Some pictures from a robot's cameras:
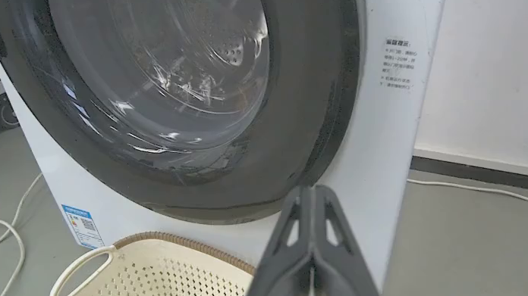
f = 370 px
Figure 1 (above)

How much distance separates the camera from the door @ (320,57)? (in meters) 0.334 m or so.
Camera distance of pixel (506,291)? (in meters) 0.634 m, roughly.
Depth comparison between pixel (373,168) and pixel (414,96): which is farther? Pixel (373,168), by depth.
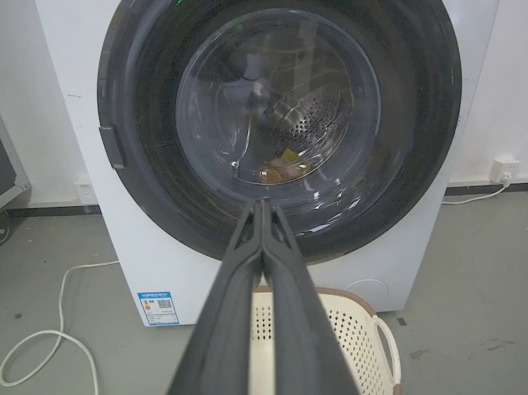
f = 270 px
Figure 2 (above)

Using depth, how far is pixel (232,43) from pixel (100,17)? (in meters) Best guess: 0.167 m.
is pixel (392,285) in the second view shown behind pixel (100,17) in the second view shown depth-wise yes
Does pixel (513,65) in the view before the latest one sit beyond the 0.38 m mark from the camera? yes
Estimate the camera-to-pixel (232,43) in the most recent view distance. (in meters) I'd say 0.356 m.
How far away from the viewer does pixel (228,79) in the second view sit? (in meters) It's roughly 0.391 m from the lens.
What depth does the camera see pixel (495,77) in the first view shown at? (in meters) Depth: 0.786 m.
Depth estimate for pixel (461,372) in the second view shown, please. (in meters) I'd estimate 0.530 m.
